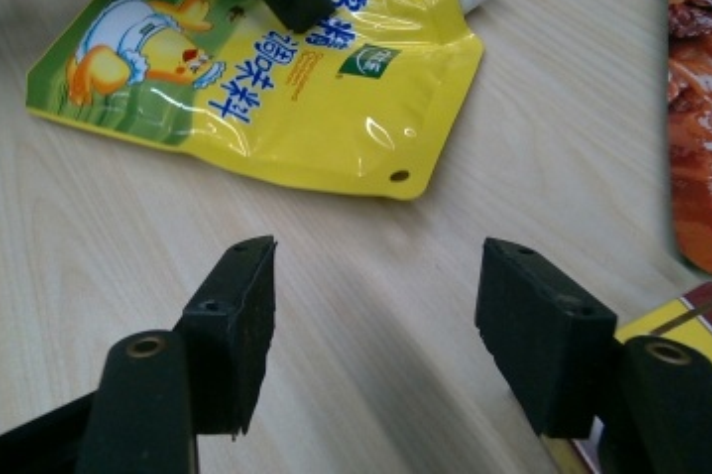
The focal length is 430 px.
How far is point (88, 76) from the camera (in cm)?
20.1
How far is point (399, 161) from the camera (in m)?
0.163
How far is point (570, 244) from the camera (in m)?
0.150
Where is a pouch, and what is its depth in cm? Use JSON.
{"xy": [292, 88], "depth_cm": 18.6}
